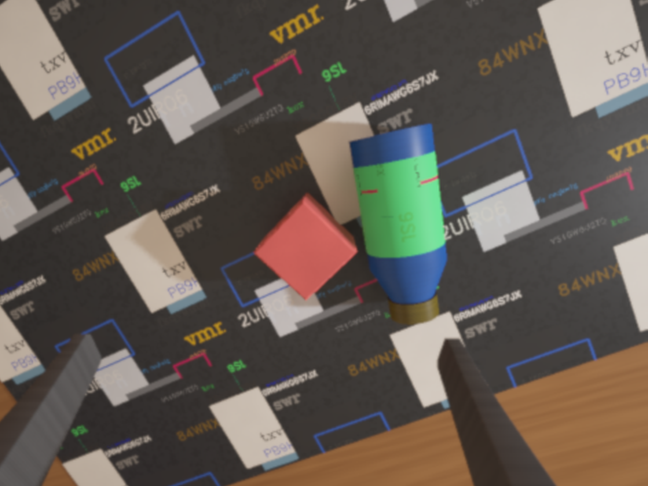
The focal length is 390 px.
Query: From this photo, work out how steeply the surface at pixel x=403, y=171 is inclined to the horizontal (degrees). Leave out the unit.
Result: 4
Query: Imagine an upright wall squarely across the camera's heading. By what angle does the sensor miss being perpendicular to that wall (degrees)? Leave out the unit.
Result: 13
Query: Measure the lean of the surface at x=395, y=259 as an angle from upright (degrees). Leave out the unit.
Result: 66
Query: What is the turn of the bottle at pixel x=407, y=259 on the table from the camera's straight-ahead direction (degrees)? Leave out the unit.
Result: 15
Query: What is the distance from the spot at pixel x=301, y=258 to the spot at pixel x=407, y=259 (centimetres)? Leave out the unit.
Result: 5.9
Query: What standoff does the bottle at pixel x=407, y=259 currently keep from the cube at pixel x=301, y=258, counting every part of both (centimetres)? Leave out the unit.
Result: 0.6
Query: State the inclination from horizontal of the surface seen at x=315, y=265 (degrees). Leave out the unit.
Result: 0
